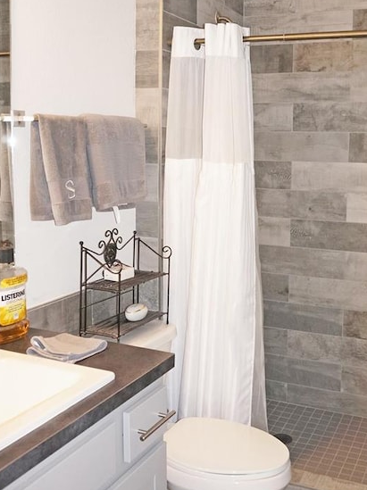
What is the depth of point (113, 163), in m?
2.311
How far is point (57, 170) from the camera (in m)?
2.049
